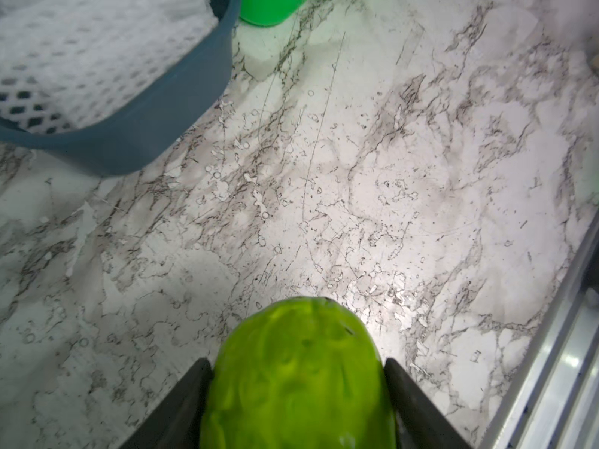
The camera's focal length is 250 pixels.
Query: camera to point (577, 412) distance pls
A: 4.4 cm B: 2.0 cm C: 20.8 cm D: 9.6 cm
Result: C: 20.8 cm
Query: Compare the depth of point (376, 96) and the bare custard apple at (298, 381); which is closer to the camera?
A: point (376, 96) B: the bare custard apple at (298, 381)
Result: B: the bare custard apple at (298, 381)
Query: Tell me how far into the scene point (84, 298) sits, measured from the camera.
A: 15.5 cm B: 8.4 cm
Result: A: 15.5 cm
